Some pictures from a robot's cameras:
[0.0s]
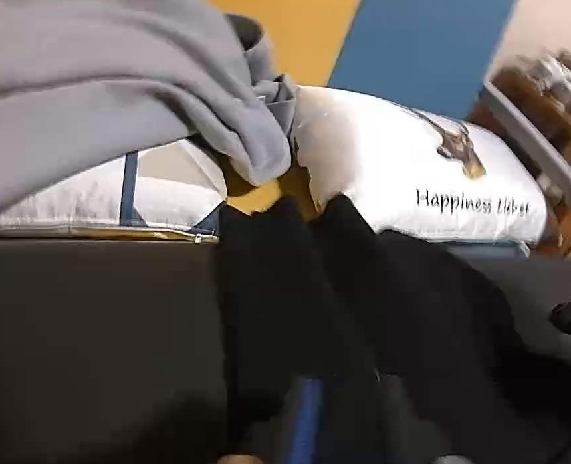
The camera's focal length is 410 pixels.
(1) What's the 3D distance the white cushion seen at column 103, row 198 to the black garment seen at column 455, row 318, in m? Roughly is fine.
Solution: Roughly 0.33 m in a straight line.
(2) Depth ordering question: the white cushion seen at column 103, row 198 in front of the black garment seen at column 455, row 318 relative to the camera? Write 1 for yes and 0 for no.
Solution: 0
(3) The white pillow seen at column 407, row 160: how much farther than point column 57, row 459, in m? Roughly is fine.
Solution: Around 0.45 m deeper.
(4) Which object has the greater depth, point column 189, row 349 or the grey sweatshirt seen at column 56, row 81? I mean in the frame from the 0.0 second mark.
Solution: The farther one is the grey sweatshirt seen at column 56, row 81.
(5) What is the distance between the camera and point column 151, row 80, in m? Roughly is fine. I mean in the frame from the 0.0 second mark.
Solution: Roughly 0.39 m from the viewpoint.
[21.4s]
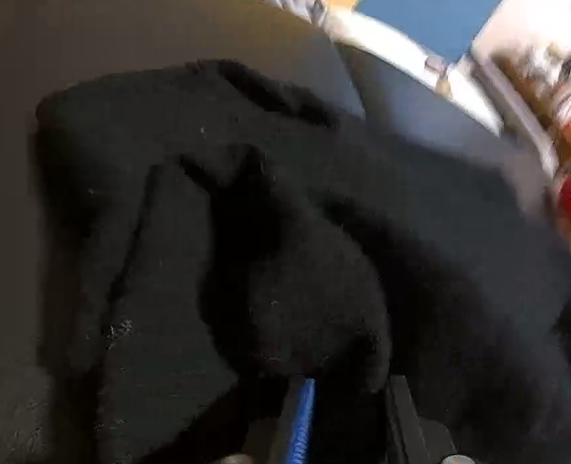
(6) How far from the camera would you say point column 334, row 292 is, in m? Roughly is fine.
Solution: Looks like 0.11 m.
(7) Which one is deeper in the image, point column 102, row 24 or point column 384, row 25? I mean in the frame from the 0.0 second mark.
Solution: point column 384, row 25
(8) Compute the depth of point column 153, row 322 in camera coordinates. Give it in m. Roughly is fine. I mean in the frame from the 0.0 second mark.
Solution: Depth: 0.17 m.
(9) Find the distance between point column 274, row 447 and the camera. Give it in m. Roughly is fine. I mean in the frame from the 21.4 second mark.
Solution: Roughly 0.07 m.
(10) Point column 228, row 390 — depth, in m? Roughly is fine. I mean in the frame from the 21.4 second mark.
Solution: I'd estimate 0.10 m.
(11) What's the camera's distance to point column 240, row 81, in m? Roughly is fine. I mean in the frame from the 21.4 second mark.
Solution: It's roughly 0.17 m from the lens.
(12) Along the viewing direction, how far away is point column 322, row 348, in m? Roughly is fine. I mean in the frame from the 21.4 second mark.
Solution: Its depth is about 0.11 m.
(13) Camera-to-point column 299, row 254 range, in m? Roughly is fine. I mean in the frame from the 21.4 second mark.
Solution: Looks like 0.12 m.
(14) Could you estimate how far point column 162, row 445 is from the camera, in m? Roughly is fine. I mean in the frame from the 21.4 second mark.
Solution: 0.09 m, roughly.
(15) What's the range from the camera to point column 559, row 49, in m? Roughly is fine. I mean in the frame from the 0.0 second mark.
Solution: Looks like 1.12 m.
